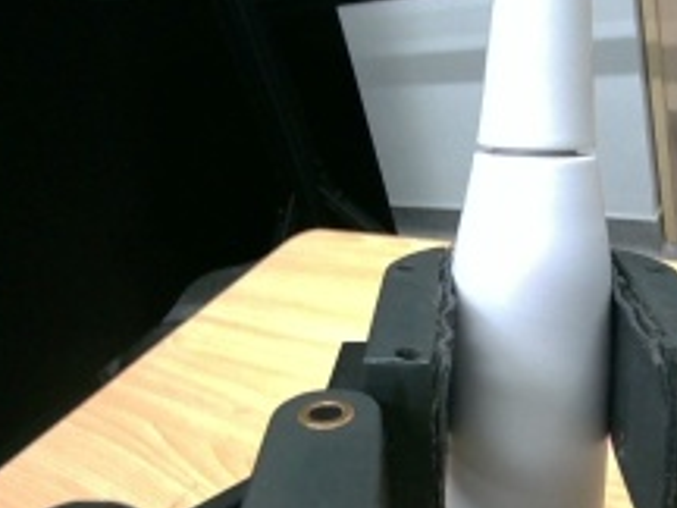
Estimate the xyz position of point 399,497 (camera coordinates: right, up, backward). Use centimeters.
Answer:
(0.7, -2.8, -7.9)

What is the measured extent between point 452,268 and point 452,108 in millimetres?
1421

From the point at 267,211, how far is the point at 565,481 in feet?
5.106

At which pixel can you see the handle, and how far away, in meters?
(524, 359), 0.089 meters

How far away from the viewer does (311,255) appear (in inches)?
23.32

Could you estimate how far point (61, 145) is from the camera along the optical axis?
50.02 inches

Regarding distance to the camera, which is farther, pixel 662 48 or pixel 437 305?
pixel 662 48

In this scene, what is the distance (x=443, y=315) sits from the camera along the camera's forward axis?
0.290 feet

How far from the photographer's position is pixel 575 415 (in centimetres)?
9.0

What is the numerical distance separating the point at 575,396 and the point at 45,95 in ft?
4.239

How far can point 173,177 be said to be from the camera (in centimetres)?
143.8

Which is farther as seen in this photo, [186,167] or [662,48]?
[186,167]

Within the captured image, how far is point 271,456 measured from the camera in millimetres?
66

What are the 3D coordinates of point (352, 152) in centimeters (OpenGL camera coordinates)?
(3.6, 21.9, -148.7)

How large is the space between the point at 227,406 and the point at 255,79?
1012mm

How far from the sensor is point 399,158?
161.8cm

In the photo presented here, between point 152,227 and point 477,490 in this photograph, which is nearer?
point 477,490

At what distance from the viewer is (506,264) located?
89mm
